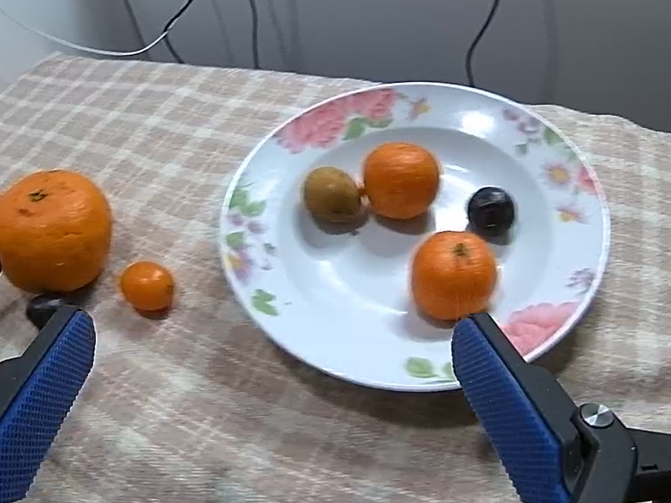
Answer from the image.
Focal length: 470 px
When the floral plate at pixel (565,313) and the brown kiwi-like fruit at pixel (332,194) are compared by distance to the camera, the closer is the floral plate.
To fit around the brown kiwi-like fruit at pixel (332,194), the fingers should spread 1.1 in.
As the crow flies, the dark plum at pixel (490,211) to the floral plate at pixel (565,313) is 2.6 in.
